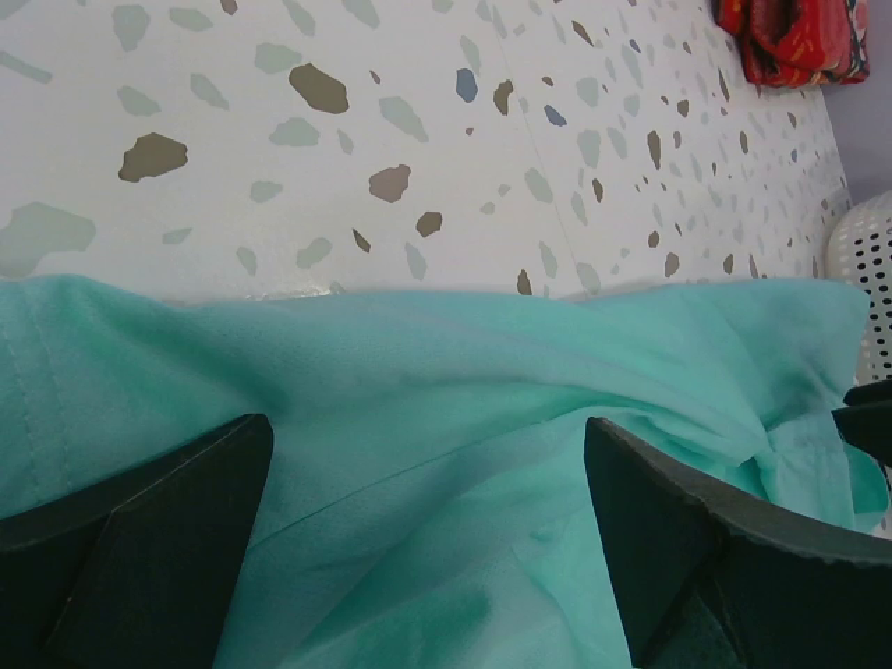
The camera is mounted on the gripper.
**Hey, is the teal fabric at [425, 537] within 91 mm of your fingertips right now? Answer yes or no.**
Yes

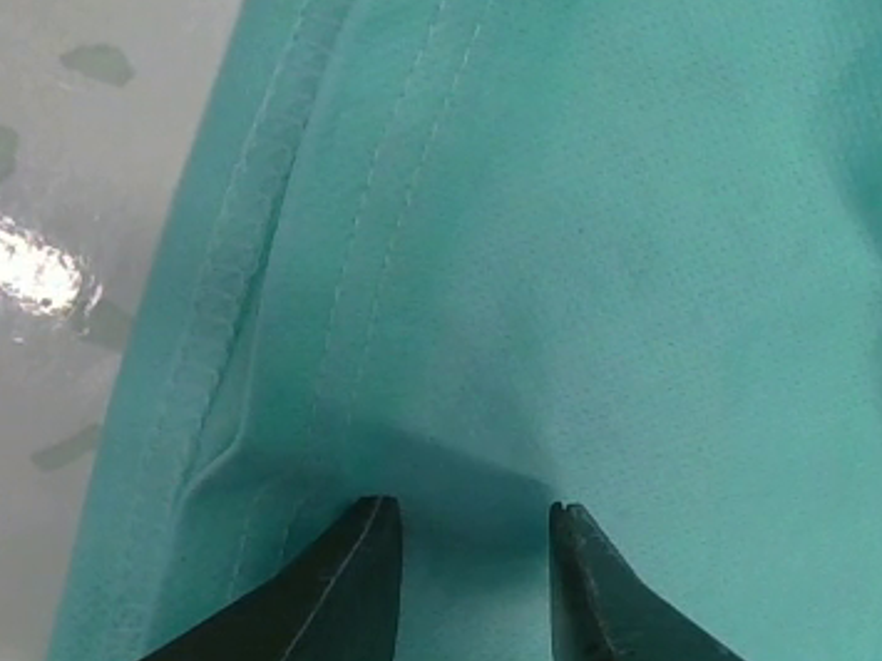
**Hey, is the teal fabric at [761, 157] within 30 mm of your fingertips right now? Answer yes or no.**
No

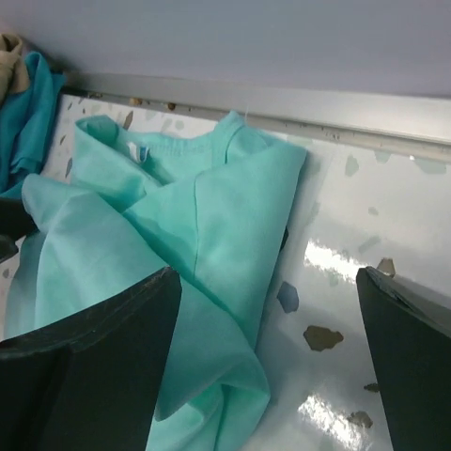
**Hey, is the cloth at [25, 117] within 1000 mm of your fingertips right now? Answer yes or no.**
Yes

